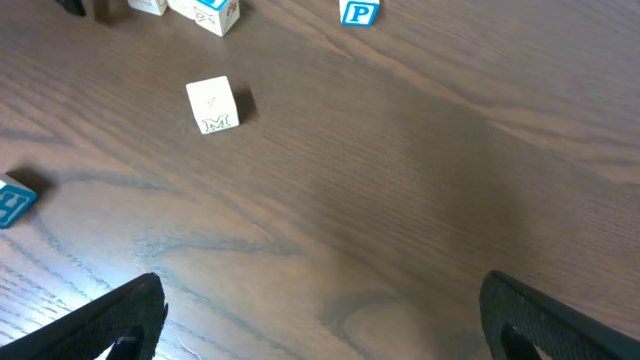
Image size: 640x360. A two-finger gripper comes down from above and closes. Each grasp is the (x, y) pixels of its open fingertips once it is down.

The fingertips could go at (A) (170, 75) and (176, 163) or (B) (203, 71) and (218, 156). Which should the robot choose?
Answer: B

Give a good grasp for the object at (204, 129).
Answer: [[182, 118], [248, 104]]

